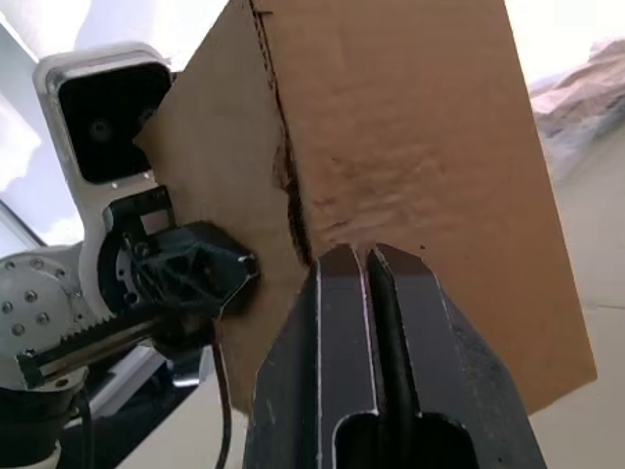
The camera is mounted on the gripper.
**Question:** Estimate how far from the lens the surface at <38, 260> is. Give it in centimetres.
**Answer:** Approximately 26 centimetres

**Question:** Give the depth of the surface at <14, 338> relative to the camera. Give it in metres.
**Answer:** Approximately 0.26 metres

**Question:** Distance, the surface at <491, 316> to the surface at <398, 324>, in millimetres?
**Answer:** Approximately 55 millimetres

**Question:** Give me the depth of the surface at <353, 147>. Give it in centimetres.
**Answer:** Approximately 11 centimetres

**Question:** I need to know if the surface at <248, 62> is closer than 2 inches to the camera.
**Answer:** No

